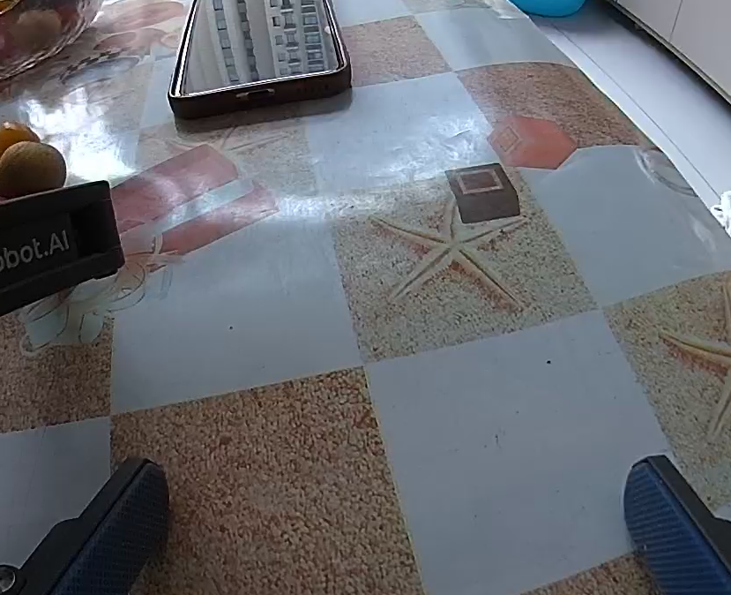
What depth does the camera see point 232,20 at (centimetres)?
24.3 centimetres.
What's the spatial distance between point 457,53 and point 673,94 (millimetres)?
1325 millimetres.
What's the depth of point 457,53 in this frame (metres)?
0.225 metres.
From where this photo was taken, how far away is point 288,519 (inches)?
4.3 inches.
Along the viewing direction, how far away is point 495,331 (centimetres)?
13.6 centimetres.
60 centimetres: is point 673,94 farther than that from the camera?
Yes.
